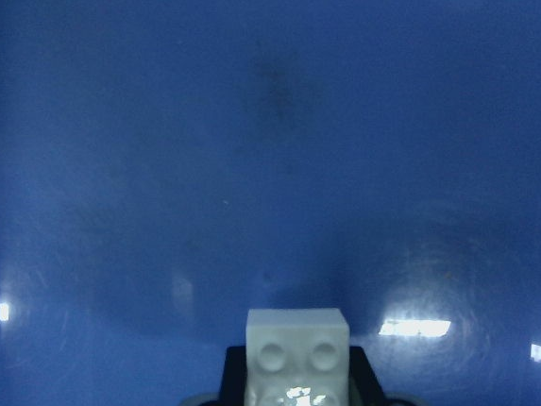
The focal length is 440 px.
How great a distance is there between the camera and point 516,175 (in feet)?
0.54

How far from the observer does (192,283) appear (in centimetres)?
17.1

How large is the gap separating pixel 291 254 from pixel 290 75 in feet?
0.22

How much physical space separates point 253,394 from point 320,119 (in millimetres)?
98

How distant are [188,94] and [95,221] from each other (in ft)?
0.20

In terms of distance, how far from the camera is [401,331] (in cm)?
17.1

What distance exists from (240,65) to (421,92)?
0.220 ft

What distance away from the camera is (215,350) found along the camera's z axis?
173 millimetres

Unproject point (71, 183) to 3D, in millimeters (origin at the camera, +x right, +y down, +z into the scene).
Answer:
(-76, -7, 167)

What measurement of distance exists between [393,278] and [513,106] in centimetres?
7.7

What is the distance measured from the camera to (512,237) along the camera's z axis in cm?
16.7

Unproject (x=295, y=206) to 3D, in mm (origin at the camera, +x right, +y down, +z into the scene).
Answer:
(9, 1, 167)

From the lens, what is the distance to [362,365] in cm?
14.0

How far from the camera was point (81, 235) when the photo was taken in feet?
0.56

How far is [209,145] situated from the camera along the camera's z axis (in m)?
0.17

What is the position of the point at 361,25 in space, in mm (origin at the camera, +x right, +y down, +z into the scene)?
(33, -64, 160)

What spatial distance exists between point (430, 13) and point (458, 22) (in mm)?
11

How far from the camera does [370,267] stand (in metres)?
0.17
